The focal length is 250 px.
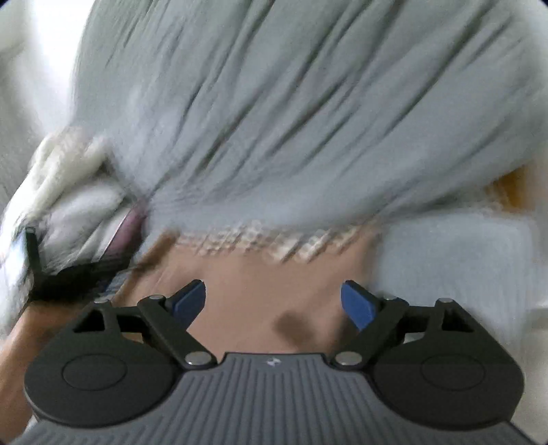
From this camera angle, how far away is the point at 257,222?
0.251 metres

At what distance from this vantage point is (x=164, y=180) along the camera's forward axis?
1.111 ft

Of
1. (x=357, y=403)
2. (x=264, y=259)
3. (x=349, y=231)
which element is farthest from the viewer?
(x=264, y=259)

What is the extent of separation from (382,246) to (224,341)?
146 mm

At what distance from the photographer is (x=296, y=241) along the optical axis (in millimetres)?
231

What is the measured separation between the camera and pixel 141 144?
33.7 cm

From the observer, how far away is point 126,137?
36.6 cm

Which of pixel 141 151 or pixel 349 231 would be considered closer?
pixel 349 231

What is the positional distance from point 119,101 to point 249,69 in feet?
0.997

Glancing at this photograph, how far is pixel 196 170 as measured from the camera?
0.277 m

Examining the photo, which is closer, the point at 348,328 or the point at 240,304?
the point at 348,328

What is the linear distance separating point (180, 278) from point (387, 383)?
0.293 metres

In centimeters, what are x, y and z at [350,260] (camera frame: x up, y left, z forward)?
(-2.8, -5.8, 19.4)

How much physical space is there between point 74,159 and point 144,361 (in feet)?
2.085

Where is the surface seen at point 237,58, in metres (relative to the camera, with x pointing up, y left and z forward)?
(0.134, 0.031, 0.173)

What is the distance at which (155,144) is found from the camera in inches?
12.24

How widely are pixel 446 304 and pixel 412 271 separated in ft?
0.251

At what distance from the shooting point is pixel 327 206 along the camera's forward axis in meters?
0.197

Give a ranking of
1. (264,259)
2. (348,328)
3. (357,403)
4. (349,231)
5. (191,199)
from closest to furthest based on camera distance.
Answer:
1. (357,403)
2. (348,328)
3. (349,231)
4. (264,259)
5. (191,199)

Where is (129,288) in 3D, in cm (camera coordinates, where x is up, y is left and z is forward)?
(-10.0, 23.1, 34.4)

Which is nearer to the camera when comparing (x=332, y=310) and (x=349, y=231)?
(x=332, y=310)

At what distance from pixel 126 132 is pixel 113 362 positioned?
424 mm

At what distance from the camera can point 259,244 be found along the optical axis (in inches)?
10.07
